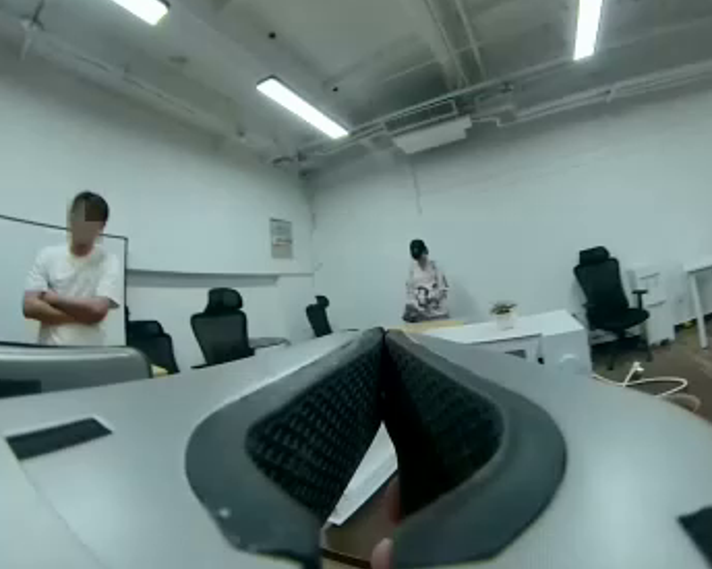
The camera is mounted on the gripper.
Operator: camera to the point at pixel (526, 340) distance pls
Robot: The point at pixel (526, 340) sits about 0.73 m away.
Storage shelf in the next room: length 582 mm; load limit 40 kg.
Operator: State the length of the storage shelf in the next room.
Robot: The storage shelf is 582 mm long.
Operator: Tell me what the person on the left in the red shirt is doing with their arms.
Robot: The person on the left is wearing a white shirt, not a red one, and has their arms crossed.
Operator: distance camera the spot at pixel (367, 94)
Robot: Depth: 3.32 m.
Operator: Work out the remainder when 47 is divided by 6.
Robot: The remainder is 5.
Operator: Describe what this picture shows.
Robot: A gripper with two dark jaws is held over a pale desk in a white-walled office, with two people standing and several black office chairs around the room.
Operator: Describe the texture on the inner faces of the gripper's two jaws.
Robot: The inner faces are black with a raised, grid-like texture.
